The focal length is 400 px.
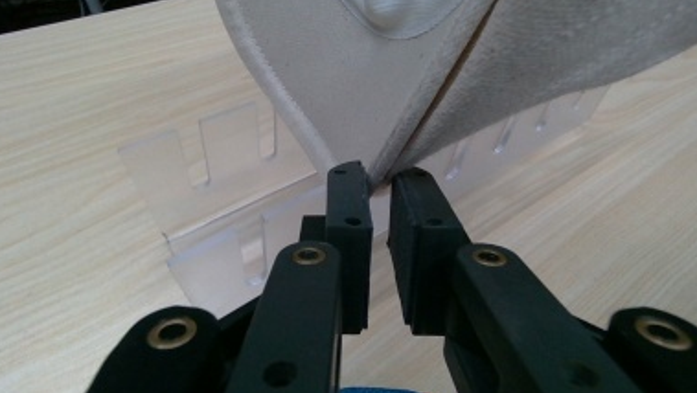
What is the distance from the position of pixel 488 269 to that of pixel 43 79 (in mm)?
365

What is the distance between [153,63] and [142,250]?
7.28 inches

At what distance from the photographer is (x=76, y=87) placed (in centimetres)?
30.3

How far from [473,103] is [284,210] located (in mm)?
82

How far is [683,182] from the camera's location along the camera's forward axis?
265 millimetres

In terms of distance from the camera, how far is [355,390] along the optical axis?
16.2 centimetres

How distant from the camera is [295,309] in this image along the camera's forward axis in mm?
63

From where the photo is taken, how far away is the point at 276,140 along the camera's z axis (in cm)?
21.6

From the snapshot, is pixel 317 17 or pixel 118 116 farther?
pixel 118 116

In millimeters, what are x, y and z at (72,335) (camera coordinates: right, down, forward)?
(-129, 65, 186)

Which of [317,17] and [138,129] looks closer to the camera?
[317,17]

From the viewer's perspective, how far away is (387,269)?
214 mm

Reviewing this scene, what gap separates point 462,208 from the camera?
0.796 feet

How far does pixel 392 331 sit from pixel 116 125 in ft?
0.761

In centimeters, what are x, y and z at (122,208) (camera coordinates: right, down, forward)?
(-13.2, 0.7, 23.3)

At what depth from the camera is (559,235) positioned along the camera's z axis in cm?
23.3

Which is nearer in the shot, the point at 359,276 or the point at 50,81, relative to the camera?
the point at 359,276
